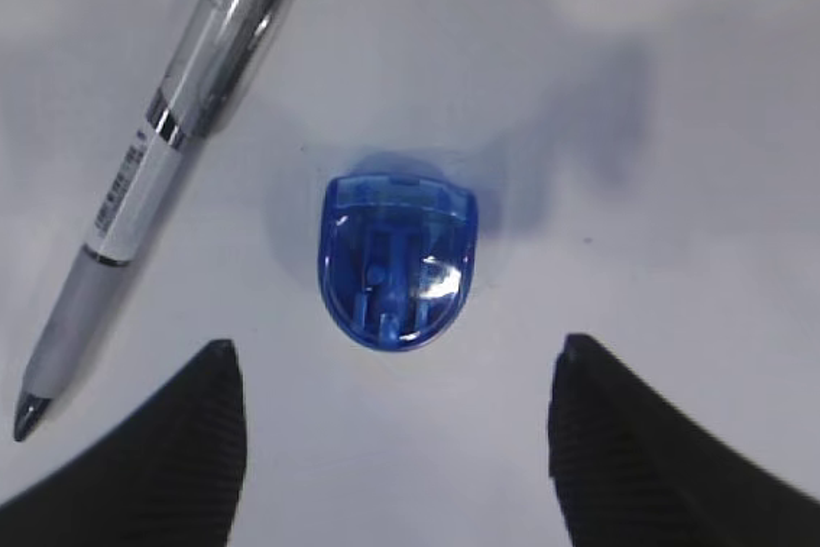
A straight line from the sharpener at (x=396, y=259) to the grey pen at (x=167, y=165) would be 0.06 meters long.
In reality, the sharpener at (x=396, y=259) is 0.04 meters wide.
